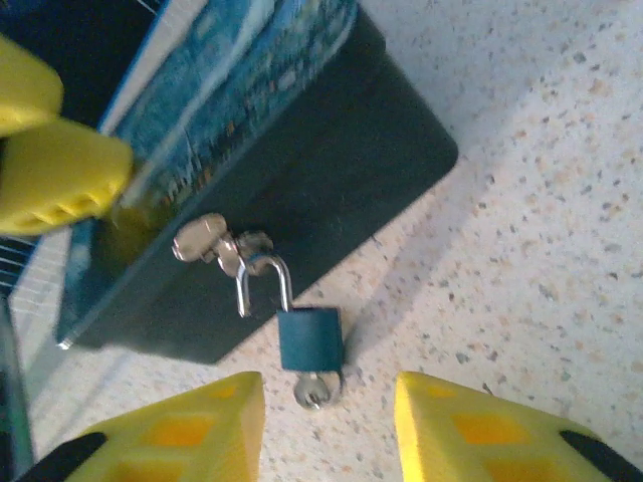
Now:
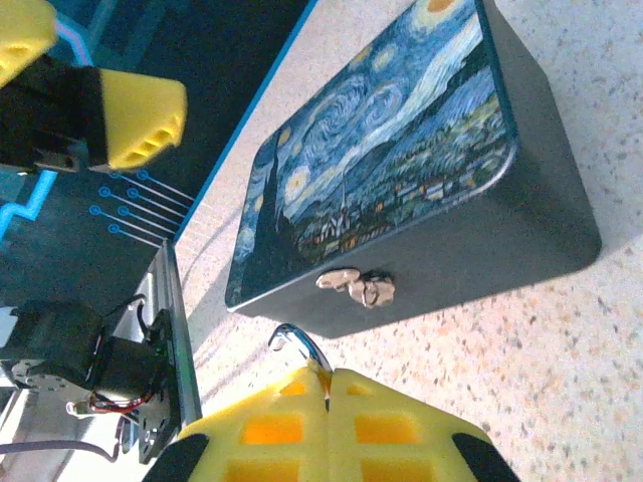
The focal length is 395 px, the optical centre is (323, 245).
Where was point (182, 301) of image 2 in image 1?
[16, 357]
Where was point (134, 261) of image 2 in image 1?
out of view
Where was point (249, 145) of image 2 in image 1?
hidden
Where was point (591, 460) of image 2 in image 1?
[376, 370]
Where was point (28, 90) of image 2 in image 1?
out of view
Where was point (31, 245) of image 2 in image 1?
out of view
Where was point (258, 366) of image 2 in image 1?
[100, 396]
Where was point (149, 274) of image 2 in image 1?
out of view
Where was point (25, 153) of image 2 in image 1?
moved
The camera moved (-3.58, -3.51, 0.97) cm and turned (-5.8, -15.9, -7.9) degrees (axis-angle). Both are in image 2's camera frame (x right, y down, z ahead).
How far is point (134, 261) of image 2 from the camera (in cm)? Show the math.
In image 1: out of view, so can't triangulate
Depth by eye ≈ 71.8 cm
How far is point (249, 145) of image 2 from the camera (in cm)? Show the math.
In image 1: hidden, so can't triangulate
Depth by eye ≈ 55.7 cm
